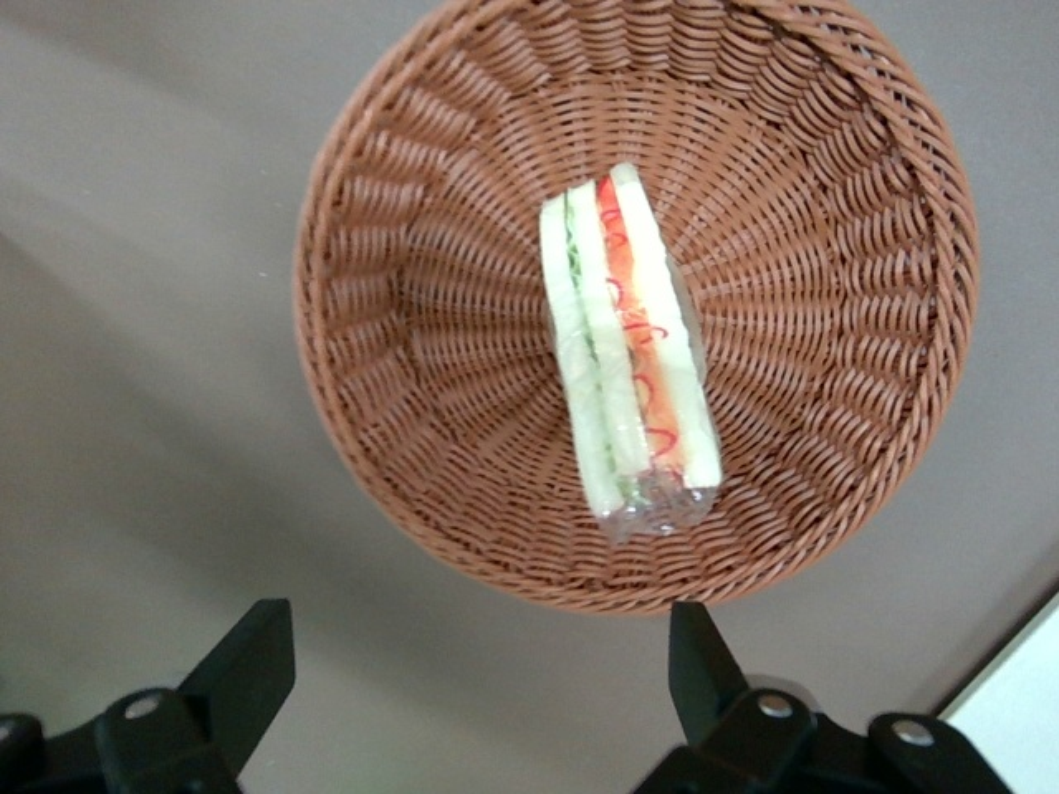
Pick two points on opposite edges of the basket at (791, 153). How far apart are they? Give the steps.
Real span ≈ 29.0 cm
Edges: (297, 306), (973, 306)
Apparent span = 973 - 297 = 676 px
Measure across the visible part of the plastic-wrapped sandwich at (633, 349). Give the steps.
Real span ≈ 5.3 cm
Edges: (560, 364), (698, 337)
Apparent span = sqrt((698 - 560)^2 + (364 - 337)^2) = 141 px
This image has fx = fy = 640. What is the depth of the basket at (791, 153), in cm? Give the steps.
Depth = focal length * real span / apparent span = 640 * 29.0 / 676 = 27.5 cm
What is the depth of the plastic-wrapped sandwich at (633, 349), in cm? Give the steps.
Depth = focal length * real span / apparent span = 640 * 5.3 / 141 = 24.1 cm
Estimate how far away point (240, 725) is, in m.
0.12
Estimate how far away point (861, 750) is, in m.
0.10
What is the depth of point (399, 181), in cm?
29.9
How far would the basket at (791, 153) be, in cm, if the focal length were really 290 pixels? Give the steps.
Depth = focal length * real span / apparent span = 290 * 29.0 / 676 = 12.4 cm
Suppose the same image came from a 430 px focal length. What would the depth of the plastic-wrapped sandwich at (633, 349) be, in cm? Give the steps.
Depth = focal length * real span / apparent span = 430 * 5.3 / 141 = 16.2 cm
